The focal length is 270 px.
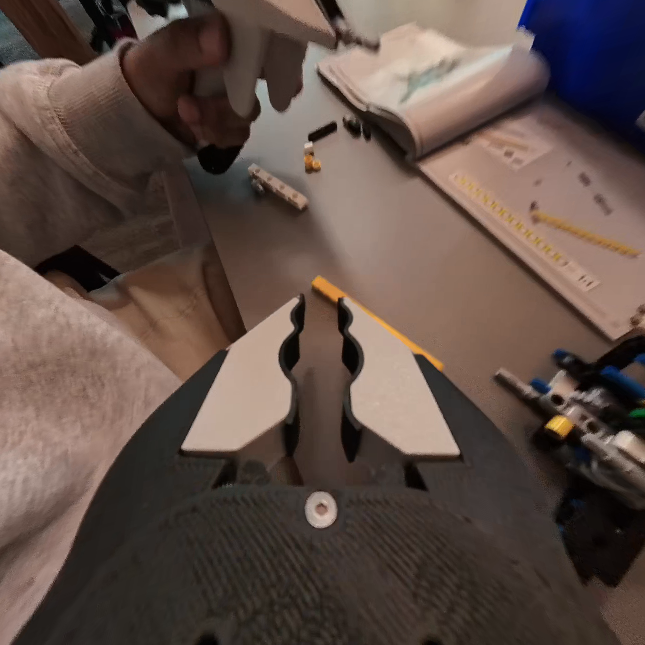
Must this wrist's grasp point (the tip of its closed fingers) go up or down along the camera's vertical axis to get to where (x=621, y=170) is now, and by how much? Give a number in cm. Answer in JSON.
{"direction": "up", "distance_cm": 9.9}

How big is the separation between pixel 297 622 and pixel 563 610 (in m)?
0.04

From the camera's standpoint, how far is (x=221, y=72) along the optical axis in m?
0.17

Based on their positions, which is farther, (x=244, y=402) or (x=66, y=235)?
(x=66, y=235)

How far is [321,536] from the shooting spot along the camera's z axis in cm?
4.7

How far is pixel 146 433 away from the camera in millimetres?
67

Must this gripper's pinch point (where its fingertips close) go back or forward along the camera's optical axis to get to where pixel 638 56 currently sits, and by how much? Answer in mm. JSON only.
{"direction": "forward", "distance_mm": 32}

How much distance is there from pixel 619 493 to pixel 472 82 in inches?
11.31

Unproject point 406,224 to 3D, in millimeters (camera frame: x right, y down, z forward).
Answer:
(65, -75, 209)

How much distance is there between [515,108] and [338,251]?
0.680 feet

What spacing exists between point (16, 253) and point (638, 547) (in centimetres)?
44.9

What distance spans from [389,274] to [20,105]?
283mm

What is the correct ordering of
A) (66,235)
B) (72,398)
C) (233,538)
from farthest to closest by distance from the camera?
(66,235) → (72,398) → (233,538)

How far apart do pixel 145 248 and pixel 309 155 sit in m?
1.21

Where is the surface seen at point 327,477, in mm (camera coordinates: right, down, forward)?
(3, 87, 152)

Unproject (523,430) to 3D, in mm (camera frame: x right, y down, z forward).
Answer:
(110, 59, 148)

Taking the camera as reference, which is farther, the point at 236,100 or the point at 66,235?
the point at 66,235

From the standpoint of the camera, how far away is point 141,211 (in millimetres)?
1260

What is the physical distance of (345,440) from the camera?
0.08 metres

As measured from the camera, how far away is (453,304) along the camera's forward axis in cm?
18.1

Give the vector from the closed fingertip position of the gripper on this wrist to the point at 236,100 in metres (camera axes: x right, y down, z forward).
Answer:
(-0.051, -0.117, 0.008)

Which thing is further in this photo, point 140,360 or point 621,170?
point 621,170

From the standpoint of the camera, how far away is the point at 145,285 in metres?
0.26

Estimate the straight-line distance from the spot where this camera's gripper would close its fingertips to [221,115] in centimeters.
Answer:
14.7

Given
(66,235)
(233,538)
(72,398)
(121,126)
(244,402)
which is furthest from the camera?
(66,235)

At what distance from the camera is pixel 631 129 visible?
206mm

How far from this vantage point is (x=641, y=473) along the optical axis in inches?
4.10
